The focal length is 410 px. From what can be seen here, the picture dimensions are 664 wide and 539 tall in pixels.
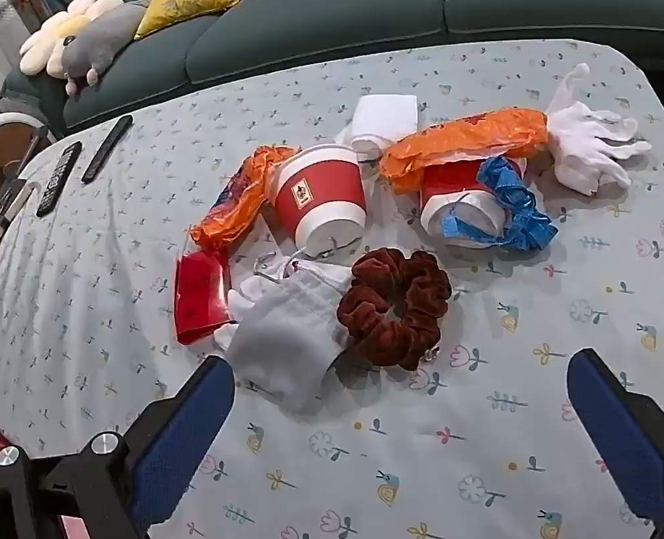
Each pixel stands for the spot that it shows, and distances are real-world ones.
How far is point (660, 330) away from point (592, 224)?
0.321 ft

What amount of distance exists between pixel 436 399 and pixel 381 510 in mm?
77

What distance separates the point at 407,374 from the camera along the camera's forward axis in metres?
0.252

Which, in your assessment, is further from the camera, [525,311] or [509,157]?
[509,157]

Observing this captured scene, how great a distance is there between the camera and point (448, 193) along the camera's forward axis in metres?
0.268

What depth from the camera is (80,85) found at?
1.163m

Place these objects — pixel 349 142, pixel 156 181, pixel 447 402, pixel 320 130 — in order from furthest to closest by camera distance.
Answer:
pixel 156 181 > pixel 320 130 > pixel 349 142 > pixel 447 402

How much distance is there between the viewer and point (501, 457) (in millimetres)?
202

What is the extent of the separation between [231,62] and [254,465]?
96.6 cm

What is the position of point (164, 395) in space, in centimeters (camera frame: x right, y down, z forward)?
(-14.0, 10.4, 30.5)

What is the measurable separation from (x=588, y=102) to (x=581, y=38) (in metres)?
0.517

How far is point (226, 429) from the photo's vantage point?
27.2cm

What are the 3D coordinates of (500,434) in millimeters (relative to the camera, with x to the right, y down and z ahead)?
(94, 98, 210)

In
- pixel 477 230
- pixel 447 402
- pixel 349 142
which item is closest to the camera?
pixel 447 402

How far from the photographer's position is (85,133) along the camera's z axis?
73.5 cm

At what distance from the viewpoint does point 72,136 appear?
766 millimetres

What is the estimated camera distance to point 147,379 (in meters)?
0.319

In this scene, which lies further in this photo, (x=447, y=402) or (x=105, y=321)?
(x=105, y=321)

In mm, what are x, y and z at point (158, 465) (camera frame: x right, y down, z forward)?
(-40, 44, 78)

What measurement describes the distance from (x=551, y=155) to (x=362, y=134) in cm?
16.9

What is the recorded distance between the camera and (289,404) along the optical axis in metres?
0.257

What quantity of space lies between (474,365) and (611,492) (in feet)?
0.394
